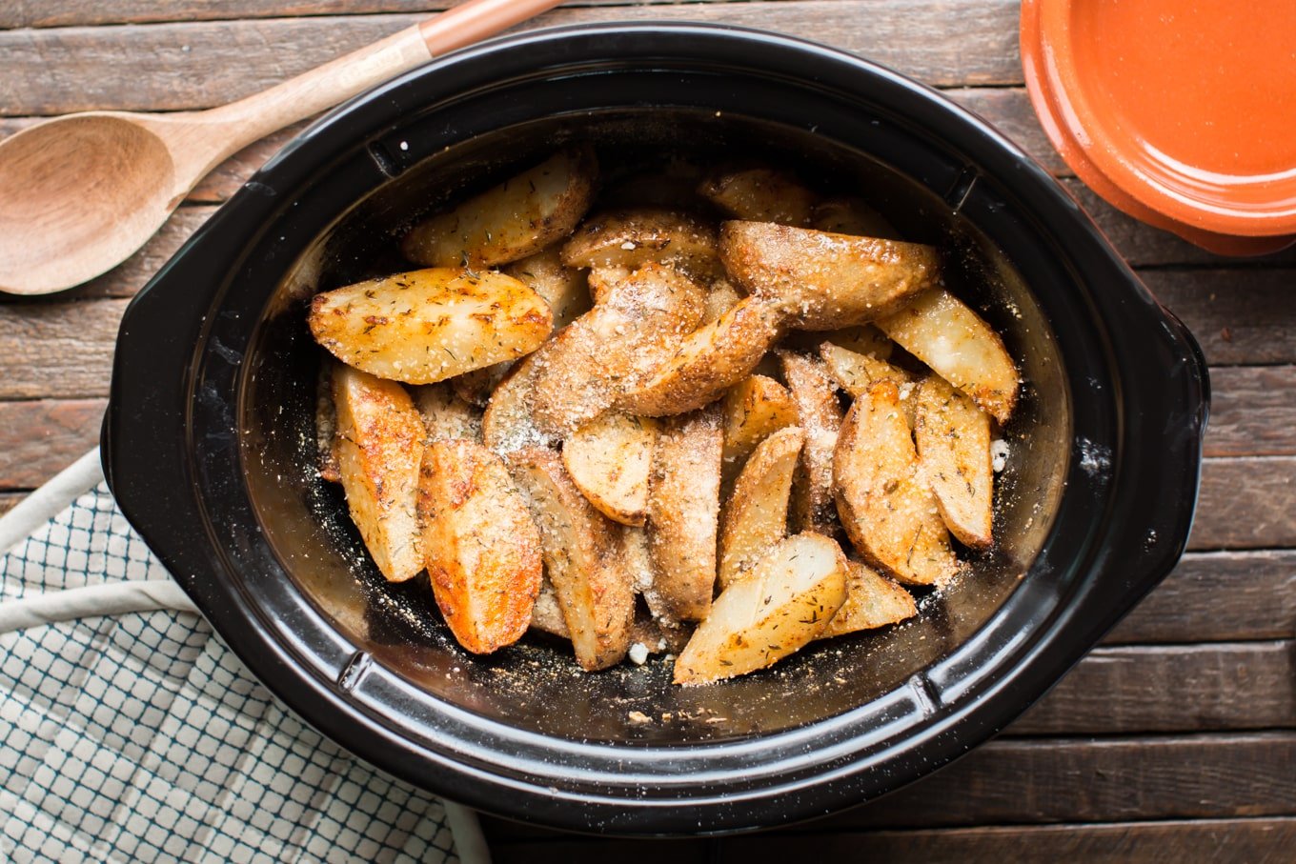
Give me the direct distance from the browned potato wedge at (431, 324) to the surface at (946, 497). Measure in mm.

182 mm.

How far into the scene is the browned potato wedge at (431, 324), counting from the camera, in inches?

18.3 in.

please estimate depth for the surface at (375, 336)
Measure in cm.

46.4 cm.

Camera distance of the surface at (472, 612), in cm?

46.4 cm.

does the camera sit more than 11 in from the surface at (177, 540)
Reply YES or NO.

YES.

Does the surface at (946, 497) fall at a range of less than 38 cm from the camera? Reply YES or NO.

NO.

